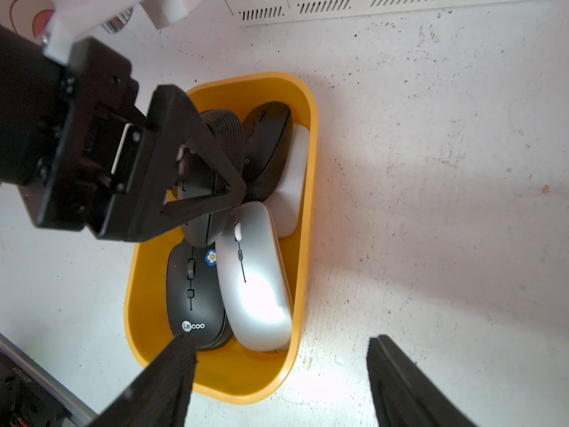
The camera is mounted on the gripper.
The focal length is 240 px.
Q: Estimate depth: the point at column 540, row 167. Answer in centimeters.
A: Its depth is about 18.9 cm.
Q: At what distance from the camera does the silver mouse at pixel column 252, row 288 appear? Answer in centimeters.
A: Its depth is about 18.3 cm.
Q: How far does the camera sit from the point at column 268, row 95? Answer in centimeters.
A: The depth is 23.1 cm.
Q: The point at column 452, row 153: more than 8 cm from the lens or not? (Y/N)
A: Y
